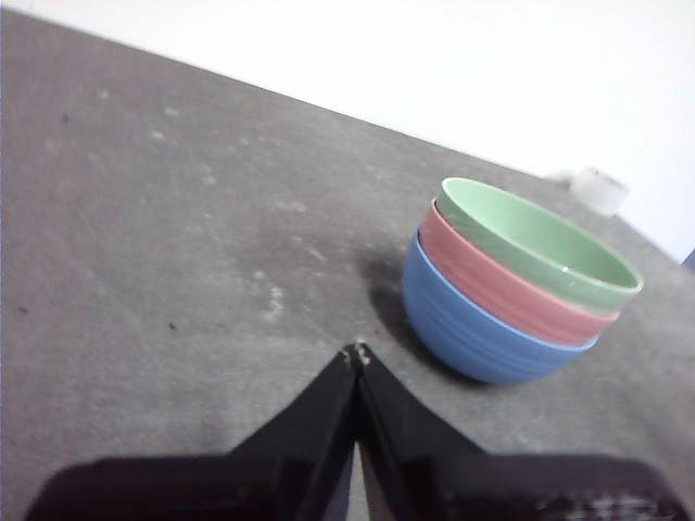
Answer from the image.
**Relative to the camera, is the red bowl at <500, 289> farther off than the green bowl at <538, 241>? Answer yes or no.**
No

